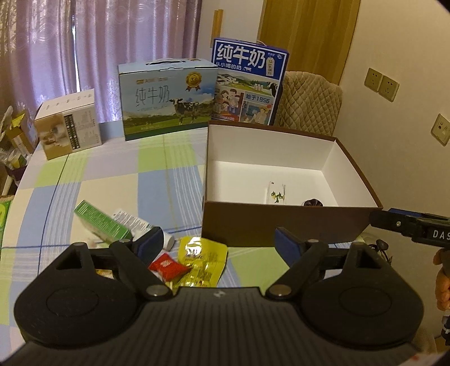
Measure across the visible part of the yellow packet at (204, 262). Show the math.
True span ~ 7.7 cm
Edges: (177, 260), (225, 264)
Apparent span = sqrt((225 - 177)**2 + (264 - 260)**2) = 48 px
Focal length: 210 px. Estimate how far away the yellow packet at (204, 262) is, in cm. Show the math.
Depth = focal length * true span / apparent span = 210 * 7.7 / 48 = 33.7 cm
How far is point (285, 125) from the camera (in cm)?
80.0
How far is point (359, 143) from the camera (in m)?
0.823
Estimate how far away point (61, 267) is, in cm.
6.6
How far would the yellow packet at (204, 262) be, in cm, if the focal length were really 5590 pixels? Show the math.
Depth = focal length * true span / apparent span = 5590 * 7.7 / 48 = 896.7 cm
